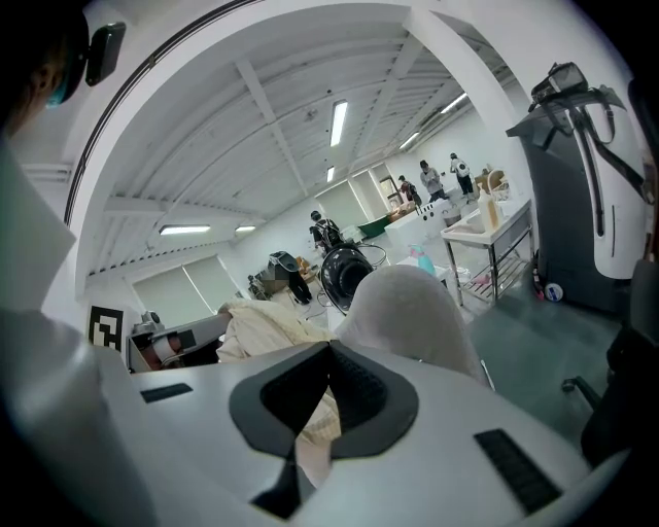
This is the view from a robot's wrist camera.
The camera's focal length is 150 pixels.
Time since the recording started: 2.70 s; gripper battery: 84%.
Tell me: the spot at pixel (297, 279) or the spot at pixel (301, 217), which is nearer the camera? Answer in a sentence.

That's the spot at pixel (297, 279).

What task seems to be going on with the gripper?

The gripper seems to be reaching for or handling a cream-coloured cloth.

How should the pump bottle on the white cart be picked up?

Grip its body and keep it upright.

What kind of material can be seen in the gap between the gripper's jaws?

Fabric

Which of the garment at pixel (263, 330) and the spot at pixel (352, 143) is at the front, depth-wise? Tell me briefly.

Going with the garment at pixel (263, 330).

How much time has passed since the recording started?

2.70 s have passed since the recording started.

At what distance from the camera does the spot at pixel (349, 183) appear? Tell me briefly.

5.02 metres.

